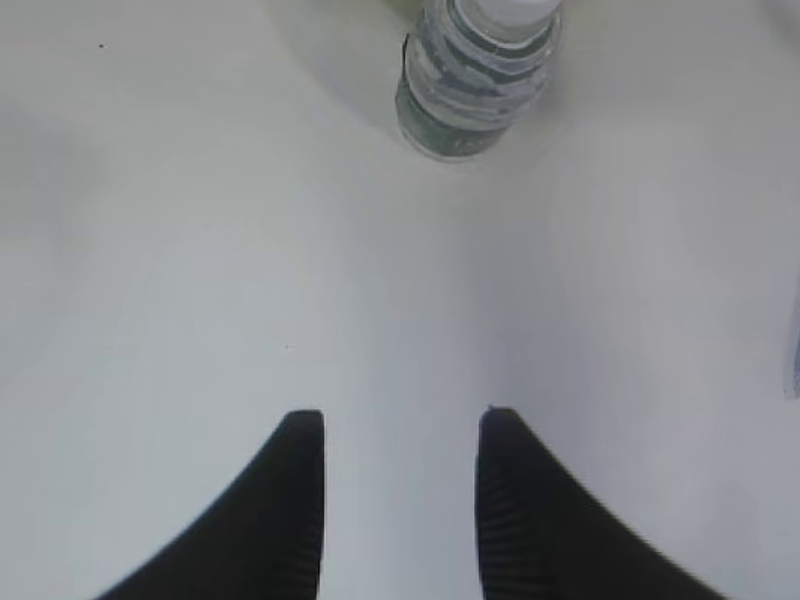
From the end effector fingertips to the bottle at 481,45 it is 17.9 cm.
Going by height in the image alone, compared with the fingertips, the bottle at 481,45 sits higher.
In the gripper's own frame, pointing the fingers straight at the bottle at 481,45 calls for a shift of 2.9 cm to the right and 5.6 cm up.
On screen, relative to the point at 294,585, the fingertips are higher.
